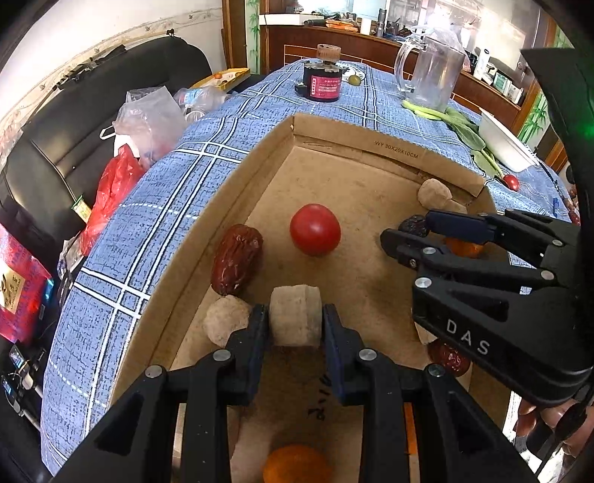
Input: Does the dark date at (413, 224) fall at a range of less than 10 in from the camera? (yes/no)
Output: yes
Input: closest to cam between the red tomato at (315, 229) and the spot at pixel (283, 107)? Answer in a sentence.
Output: Between the spot at pixel (283, 107) and the red tomato at (315, 229), the nearer to the camera turns out to be the red tomato at (315, 229).
Input: What's the depth of the spot at pixel (317, 72) in this frame? Answer in a sentence.
Output: From the lens, the spot at pixel (317, 72) is about 10.2 in away.
Input: Where along the depth axis is the cardboard box at (371, 140), counting from the camera? Answer in a sentence.
Output: In this image, the depth of the cardboard box at (371, 140) is roughly 7.4 in.
